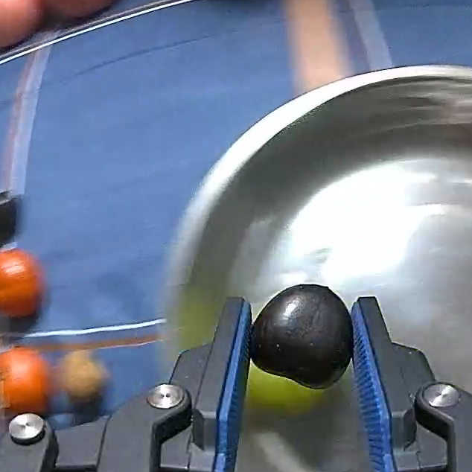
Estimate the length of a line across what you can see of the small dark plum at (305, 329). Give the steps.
Actual size ≈ 2.6 cm
Edges: (289, 379), (320, 286)
Size in the image = √((320 - 289)² + (379 - 286)²) = 98 px
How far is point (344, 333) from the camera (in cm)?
11.3
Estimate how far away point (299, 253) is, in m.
0.217
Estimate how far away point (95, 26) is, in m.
0.309
